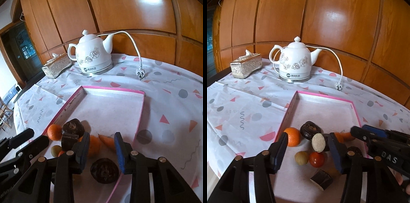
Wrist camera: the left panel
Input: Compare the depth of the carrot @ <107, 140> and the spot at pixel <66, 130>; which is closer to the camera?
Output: The carrot @ <107, 140>
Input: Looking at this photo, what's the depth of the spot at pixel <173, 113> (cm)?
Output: 18.0 centimeters
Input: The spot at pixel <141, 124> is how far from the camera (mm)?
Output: 181 millimeters
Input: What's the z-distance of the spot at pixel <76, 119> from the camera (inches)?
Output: 8.0 inches
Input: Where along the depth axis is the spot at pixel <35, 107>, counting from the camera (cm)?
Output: 34.4 centimeters
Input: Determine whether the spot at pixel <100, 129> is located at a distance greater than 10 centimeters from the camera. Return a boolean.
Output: True
